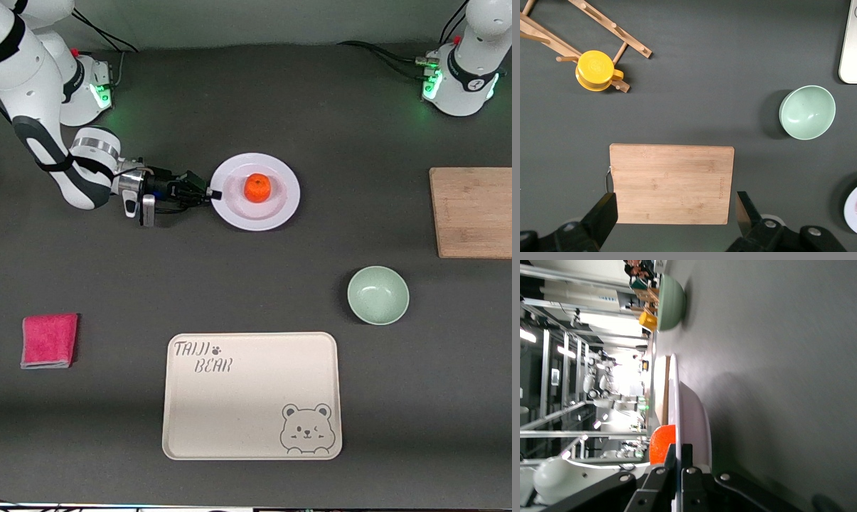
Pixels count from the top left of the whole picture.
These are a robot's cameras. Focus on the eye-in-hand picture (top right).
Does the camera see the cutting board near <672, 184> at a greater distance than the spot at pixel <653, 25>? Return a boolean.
true
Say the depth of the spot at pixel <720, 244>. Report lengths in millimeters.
That's 630 millimeters.
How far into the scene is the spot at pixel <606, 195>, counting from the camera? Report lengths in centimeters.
It's 14.2 centimeters away.
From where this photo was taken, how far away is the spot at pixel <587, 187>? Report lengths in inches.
That's 22.5 inches.
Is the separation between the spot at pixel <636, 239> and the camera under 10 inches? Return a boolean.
false
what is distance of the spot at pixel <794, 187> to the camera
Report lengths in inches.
Roughly 23.5 inches.
